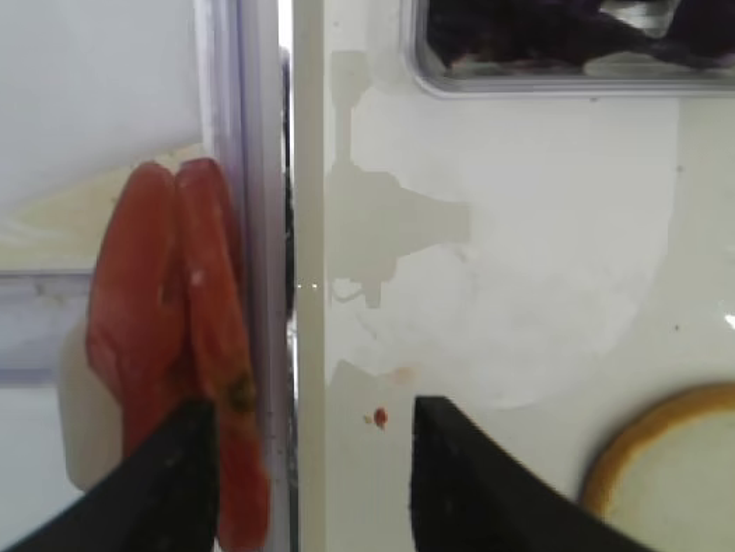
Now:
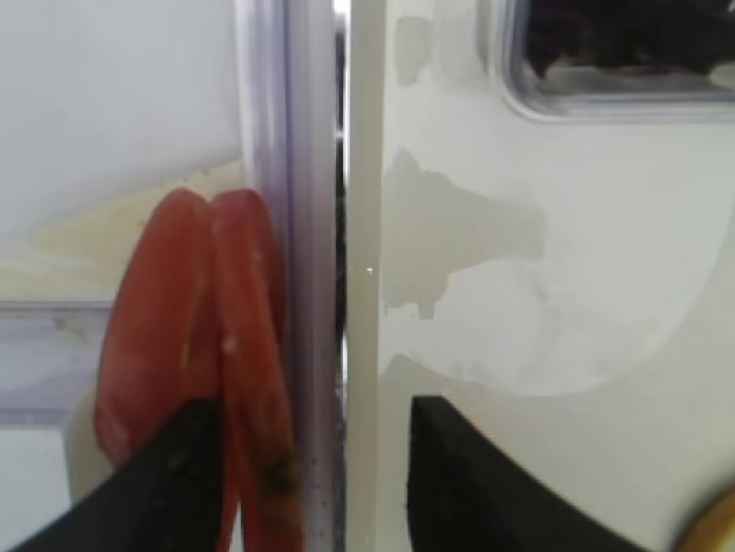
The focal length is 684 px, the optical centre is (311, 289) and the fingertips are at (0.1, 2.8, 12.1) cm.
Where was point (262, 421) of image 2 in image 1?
[224, 338]
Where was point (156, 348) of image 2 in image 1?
[136, 285]
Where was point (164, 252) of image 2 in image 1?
[140, 209]
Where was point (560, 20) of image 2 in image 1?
[463, 23]
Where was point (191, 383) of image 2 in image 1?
[164, 321]
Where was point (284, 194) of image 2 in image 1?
[240, 175]
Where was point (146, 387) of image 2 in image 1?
[128, 318]
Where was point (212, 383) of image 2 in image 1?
[181, 324]
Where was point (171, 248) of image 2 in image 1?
[146, 206]
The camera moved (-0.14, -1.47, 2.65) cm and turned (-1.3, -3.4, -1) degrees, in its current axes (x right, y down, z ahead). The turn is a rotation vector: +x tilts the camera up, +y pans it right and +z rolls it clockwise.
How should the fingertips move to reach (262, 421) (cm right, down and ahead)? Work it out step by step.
Same point in image 1: (224, 338)
Lens distortion: small
With the camera's turn undone = (224, 338) rotated by (1.3, 3.4, 1) degrees = (264, 321)
Disparity in y = 321 - 421 = -100 px
Pixels from centre = 321 - 289 = 32 px
Depth = (focal length × move down - pixels from centre × move ahead) / disparity = (684 × (-1.47) - 32 × 2.65) / (-100) = (-1005.48 - 84.8) / (-100) = -1090.28 / (-100) = 10.9 cm
Right of the camera = (x - centre x) × depth / focal length = (262 - 311) × 10.9 / 684 = -0.8 cm
Down from the camera = (y - centre y) × depth / focal length = (421 - 289) × 10.9 / 684 = 2.1 cm
Offset = (right, down, depth) - fingertips = (-0.8, 2.1, 10.9) - (0.1, 2.8, 12.1) = (-0.9, -0.7, -1.2) cm
Between the fingers? maybe
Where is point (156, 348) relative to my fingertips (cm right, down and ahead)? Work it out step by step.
Same point in image 1: (136, 285)
Lens distortion: small
With the camera's turn undone = (136, 285) rotated by (1.3, 3.4, 1) degrees = (179, 267)
Disparity in y = 267 - 348 = -81 px
Pixels from centre = 267 - 289 = -22 px
Depth = (focal length × move down - pixels from centre × move ahead) / disparity = (684 × (-1.47) - (-22) × 2.65) / (-81) = (-1005.48 - (-58.3)) / (-81) = -947.18 / (-81) = 11.7 cm
Right of the camera = (x - centre x) × depth / focal length = (156 - 311) × 11.7 / 684 = -2.7 cm
Down from the camera = (y - centre y) × depth / focal length = (348 - 289) × 11.7 / 684 = 1.0 cm
Offset = (right, down, depth) - fingertips = (-2.7, 1.0, 11.7) - (0.1, 2.8, 12.1) = (-2.8, -1.8, -0.4) cm
Between the fingers? maybe
